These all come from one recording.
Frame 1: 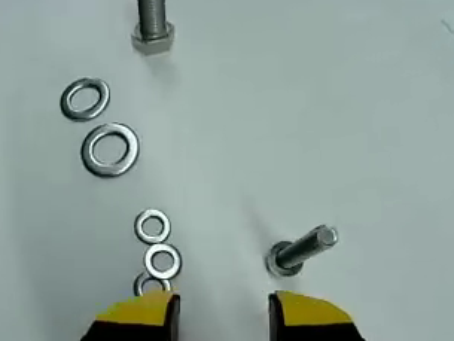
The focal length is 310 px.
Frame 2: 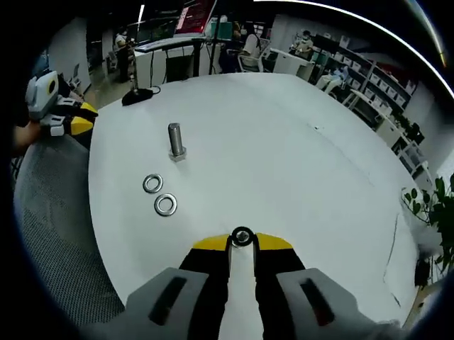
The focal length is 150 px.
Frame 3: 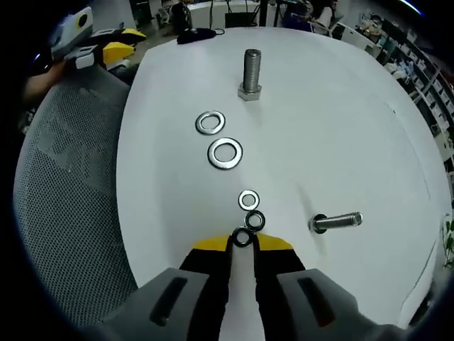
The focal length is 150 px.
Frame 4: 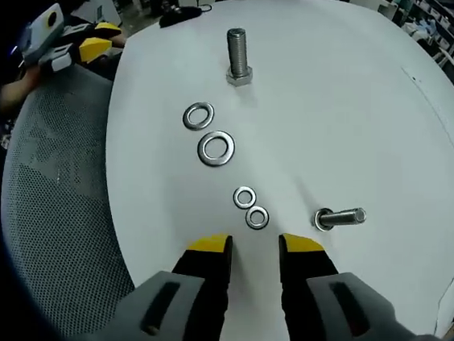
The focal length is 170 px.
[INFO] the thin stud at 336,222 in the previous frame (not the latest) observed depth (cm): 8.5
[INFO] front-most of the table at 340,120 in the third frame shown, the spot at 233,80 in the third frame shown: table at 340,120 in the third frame shown
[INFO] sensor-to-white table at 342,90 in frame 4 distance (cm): 16.0
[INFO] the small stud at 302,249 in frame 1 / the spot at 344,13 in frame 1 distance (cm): 25.3
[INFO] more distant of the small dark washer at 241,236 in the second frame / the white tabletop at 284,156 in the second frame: white tabletop
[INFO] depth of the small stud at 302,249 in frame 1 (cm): 12.0
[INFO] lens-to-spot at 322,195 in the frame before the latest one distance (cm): 13.2
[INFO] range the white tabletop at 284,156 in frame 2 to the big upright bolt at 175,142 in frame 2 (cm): 20.8
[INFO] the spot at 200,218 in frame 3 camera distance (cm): 12.9
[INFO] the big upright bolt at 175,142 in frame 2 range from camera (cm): 22.3
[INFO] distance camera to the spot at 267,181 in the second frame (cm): 24.9
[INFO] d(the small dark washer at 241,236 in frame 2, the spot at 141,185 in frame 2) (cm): 18.7
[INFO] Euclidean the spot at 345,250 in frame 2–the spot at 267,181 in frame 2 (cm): 19.6
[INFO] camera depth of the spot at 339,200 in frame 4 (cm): 12.5
